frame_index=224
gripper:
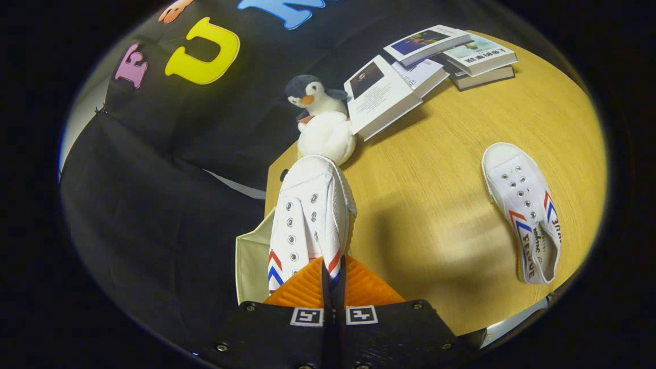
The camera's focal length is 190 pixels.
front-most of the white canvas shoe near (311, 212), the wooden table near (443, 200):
the white canvas shoe
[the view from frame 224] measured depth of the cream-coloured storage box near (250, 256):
0.371 m
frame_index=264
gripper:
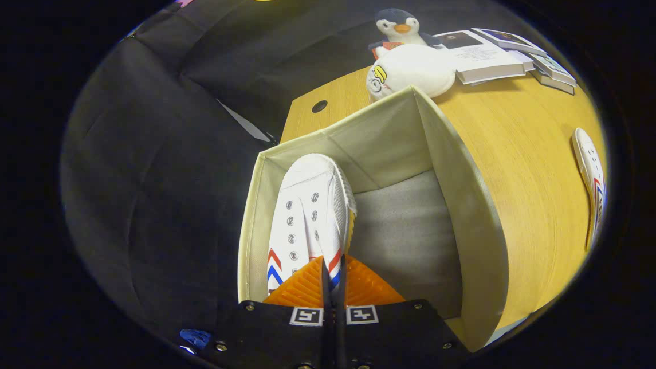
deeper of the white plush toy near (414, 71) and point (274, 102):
point (274, 102)
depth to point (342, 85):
0.517 m
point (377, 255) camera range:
0.255 m
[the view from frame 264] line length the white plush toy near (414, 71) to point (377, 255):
0.362 m
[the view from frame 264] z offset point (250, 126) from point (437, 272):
0.682 m
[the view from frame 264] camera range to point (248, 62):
0.542 m
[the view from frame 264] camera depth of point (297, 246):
0.140 m
